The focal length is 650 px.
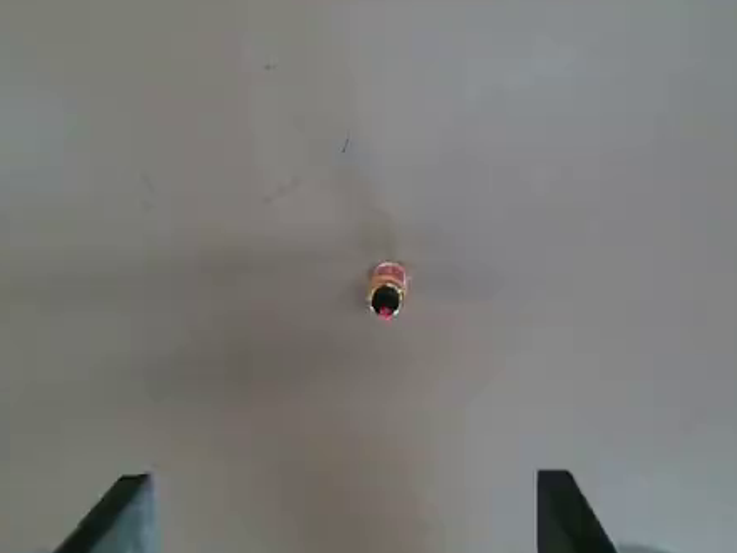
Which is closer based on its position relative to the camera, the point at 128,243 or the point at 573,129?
the point at 573,129

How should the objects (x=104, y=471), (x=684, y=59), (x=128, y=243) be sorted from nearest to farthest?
(x=684, y=59)
(x=128, y=243)
(x=104, y=471)

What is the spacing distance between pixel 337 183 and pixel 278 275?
0.106 metres

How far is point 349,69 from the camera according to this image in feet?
1.926

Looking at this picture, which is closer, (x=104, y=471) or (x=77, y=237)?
(x=77, y=237)

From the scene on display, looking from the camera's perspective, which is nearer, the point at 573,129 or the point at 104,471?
the point at 573,129

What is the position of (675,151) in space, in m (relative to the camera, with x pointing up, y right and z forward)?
(0.115, 0.282, 0.581)

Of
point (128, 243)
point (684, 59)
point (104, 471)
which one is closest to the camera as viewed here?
point (684, 59)

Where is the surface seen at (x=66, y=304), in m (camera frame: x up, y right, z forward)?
(-0.027, -0.299, 0.650)

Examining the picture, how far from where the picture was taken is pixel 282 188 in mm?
613

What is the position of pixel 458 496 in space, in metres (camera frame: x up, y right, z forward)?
(-0.223, 0.091, 0.665)

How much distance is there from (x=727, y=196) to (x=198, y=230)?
1.635ft

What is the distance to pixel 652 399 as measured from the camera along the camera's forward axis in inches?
24.83

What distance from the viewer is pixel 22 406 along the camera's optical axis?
67.5 centimetres

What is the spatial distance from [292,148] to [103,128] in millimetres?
181

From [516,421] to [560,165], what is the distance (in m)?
0.254

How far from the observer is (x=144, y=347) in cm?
65.4

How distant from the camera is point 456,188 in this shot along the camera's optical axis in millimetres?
602

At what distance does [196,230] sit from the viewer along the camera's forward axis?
62.7 cm

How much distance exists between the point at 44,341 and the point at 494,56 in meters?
0.519

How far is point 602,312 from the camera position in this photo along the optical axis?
0.616 metres

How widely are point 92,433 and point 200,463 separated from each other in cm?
11.4

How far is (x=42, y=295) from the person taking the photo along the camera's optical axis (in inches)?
25.58
